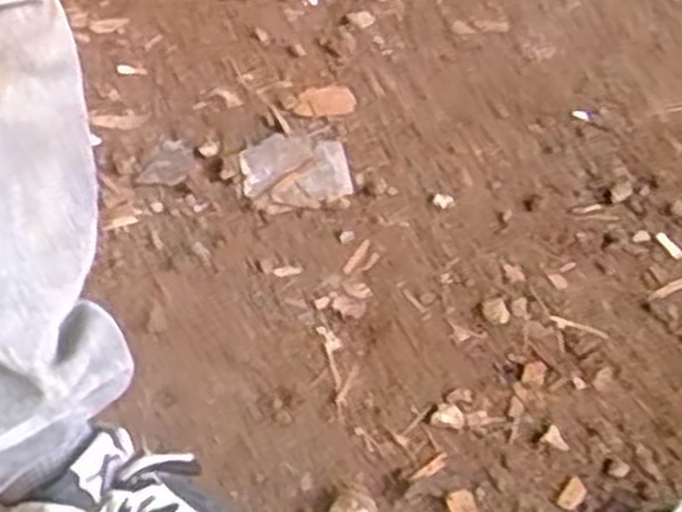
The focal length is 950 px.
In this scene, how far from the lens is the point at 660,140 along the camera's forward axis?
3.112 ft

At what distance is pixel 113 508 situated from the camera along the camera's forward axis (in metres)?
0.53

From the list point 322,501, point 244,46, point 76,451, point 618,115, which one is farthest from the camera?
point 244,46

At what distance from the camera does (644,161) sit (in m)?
0.93

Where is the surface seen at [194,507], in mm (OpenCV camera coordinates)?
(-89, 153, 583)

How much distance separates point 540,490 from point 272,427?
0.20m

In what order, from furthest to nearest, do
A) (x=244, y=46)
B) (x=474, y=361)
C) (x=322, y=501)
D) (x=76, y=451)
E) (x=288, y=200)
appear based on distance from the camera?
1. (x=244, y=46)
2. (x=288, y=200)
3. (x=474, y=361)
4. (x=322, y=501)
5. (x=76, y=451)

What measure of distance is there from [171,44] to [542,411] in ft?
2.06

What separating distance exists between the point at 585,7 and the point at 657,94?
0.19m

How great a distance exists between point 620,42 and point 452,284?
45.3 centimetres

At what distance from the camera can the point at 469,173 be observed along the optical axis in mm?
926

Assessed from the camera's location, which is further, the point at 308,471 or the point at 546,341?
the point at 546,341

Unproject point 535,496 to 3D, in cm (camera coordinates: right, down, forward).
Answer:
(13.3, 16.5, 64.9)

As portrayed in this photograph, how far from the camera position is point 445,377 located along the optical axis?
0.73 m

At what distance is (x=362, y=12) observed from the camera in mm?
1154

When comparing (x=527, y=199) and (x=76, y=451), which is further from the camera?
(x=527, y=199)

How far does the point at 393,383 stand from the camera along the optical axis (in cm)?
72.2

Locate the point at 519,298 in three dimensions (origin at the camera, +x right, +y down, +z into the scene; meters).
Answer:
(0.148, 0.035, 0.783)

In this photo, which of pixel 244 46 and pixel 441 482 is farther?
pixel 244 46

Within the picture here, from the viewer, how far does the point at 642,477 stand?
65.8 centimetres

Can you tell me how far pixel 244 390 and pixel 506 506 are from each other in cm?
20.9

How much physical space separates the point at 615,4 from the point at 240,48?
45.5cm

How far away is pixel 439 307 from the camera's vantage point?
2.568 ft
